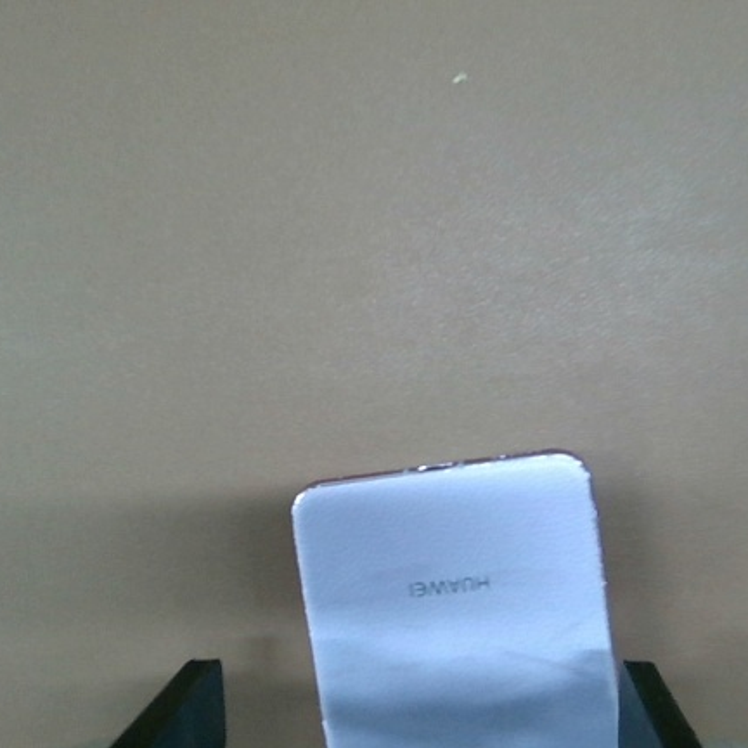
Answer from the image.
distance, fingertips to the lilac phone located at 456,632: 1.4 centimetres
